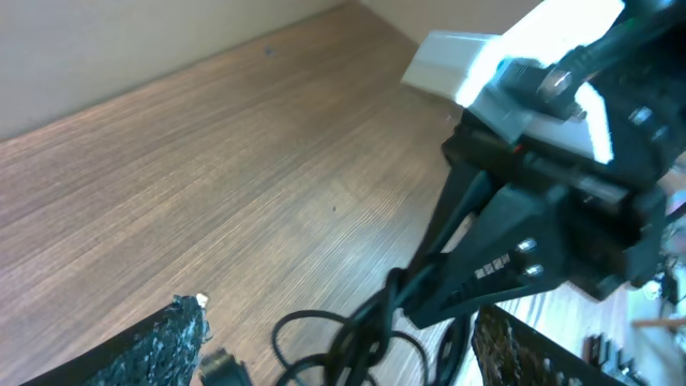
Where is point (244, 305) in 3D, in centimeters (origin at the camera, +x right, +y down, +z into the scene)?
(-10.7, 12.1, 37.6)

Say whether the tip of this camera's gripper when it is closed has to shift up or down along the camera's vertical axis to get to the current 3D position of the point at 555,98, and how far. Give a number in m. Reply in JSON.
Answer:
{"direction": "up", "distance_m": 0.065}

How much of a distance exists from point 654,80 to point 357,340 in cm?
17.4

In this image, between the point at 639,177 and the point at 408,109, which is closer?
the point at 639,177

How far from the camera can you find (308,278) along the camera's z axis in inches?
16.42

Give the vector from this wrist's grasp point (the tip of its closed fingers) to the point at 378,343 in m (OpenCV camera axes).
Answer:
(0.017, 0.033, 0.059)

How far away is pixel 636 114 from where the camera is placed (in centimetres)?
14.8

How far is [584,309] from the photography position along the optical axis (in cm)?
54.3

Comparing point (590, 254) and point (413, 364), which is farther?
point (413, 364)

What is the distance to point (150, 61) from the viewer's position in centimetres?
47.2

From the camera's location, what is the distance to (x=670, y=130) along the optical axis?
14.7 centimetres

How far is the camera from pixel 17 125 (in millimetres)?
386

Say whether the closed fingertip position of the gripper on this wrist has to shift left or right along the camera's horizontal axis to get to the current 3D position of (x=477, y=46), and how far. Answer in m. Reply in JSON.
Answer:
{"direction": "right", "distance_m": 0.046}

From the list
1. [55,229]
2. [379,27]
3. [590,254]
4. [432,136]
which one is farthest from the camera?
[379,27]

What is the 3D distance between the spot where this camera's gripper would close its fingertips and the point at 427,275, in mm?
78

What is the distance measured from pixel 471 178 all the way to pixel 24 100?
0.47 meters

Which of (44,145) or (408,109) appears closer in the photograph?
(44,145)

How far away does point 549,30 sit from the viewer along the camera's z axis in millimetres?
114

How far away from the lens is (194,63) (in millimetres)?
539

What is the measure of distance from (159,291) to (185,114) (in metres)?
0.25

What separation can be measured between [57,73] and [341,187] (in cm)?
36.1

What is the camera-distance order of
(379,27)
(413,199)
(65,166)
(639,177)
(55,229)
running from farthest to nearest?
1. (379,27)
2. (413,199)
3. (65,166)
4. (55,229)
5. (639,177)

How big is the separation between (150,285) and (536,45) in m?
0.38

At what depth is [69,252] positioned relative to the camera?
34.5 centimetres

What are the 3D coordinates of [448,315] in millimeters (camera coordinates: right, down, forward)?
(51, 59, 168)

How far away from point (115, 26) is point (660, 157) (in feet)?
1.66

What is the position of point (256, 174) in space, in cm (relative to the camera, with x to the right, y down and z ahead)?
(-11.8, -2.7, 47.0)
